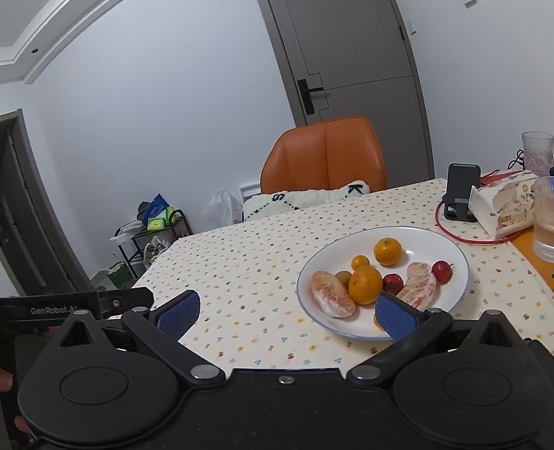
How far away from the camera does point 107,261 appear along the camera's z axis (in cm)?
241.7

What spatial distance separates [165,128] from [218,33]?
783 millimetres

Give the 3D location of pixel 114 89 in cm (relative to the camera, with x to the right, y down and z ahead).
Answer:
(-129.7, -107.1, 169.4)

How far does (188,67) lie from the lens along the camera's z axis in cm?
160.9

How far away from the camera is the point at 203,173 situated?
1934mm

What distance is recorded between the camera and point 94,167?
1.997m

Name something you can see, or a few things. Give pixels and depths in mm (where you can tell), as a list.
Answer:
- white plate (425, 242): 329 mm
- tissue pack (506, 205): 285 mm
- greenish fruit (343, 277): 327 mm
- phone stand (460, 190): 405 mm
- water glass (552, 220)

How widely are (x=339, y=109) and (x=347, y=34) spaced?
53.4 centimetres

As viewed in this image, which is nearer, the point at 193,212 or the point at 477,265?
the point at 477,265

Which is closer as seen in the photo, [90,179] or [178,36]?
[178,36]

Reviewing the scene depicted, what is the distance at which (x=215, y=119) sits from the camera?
69.19 inches

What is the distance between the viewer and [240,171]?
190.0 centimetres

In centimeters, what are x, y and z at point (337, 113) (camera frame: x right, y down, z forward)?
(38.6, -72.5, 164.8)

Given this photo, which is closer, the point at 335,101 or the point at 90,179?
the point at 335,101

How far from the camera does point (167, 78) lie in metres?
1.652

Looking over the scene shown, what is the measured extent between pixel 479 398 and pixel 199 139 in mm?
1995

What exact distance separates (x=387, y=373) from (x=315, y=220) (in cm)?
52.2

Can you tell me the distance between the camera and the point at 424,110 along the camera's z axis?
1532 millimetres
